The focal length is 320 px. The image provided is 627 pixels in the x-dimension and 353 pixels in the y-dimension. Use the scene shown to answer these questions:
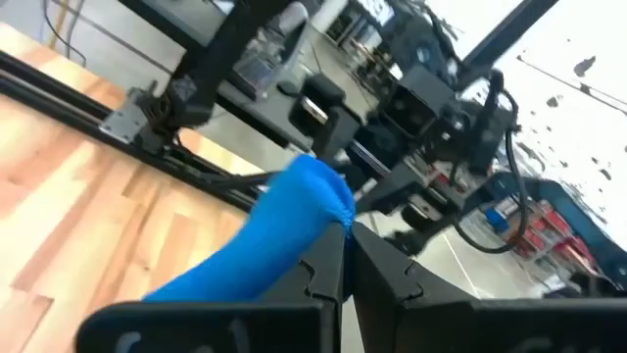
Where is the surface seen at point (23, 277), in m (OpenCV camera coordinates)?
(-0.320, 0.108, 0.343)

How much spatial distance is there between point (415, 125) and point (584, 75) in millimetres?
4694

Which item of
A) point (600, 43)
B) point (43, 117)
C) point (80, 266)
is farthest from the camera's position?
point (600, 43)

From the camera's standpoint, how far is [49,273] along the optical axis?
1.187ft

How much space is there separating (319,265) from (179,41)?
86.8 cm

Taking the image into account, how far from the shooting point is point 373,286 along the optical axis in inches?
2.83

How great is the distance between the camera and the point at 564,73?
382.1 cm

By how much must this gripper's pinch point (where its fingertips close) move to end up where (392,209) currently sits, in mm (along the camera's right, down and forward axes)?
(56, 7, 168)

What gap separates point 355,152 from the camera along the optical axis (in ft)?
0.965

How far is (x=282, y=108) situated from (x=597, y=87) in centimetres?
425.7

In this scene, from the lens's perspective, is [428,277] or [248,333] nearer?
[248,333]

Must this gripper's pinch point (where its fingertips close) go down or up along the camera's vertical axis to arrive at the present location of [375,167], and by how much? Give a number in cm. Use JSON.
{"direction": "up", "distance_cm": 3.0}

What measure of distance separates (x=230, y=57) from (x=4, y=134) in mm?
331

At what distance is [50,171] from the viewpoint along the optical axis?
445 mm

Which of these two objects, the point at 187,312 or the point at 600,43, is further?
the point at 600,43

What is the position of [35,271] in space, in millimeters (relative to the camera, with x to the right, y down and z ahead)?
(-317, 104, 355)

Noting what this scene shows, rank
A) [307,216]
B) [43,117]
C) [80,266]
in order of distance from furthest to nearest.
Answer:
[43,117] > [80,266] > [307,216]

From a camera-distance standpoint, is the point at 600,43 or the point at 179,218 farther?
the point at 600,43

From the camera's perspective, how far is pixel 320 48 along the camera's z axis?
15.227 feet

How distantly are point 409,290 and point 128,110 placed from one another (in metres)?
0.680

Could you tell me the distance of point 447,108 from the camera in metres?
0.266

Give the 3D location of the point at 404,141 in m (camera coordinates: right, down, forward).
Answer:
(0.080, -0.034, 0.290)

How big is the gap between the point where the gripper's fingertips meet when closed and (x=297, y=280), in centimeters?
4.7

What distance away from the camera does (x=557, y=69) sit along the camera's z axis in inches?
152.28

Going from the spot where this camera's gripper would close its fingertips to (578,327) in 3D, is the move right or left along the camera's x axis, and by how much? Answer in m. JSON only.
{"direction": "right", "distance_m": 0.019}

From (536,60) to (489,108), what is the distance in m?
4.791

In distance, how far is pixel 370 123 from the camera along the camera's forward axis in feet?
0.973
